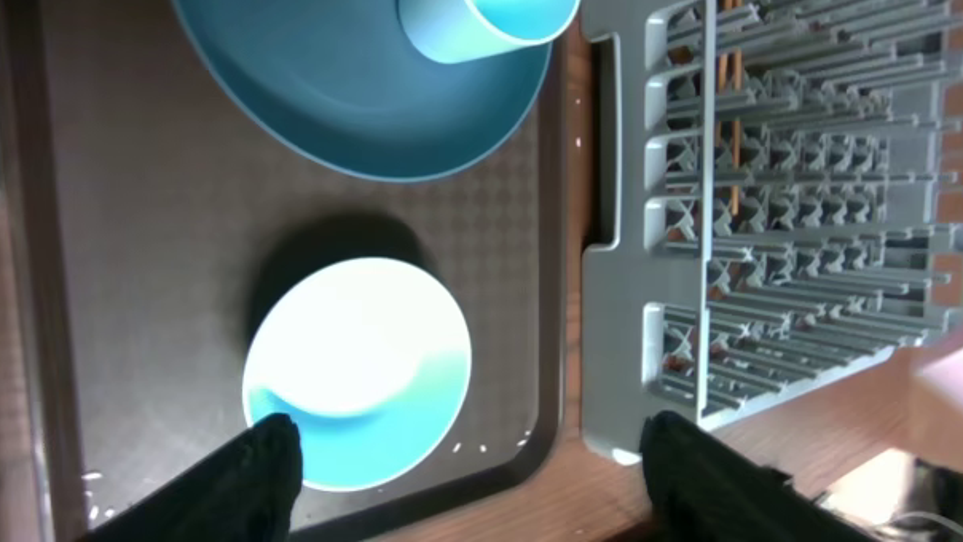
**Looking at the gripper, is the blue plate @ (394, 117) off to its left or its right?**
Left

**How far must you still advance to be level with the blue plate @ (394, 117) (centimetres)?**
23.6 cm

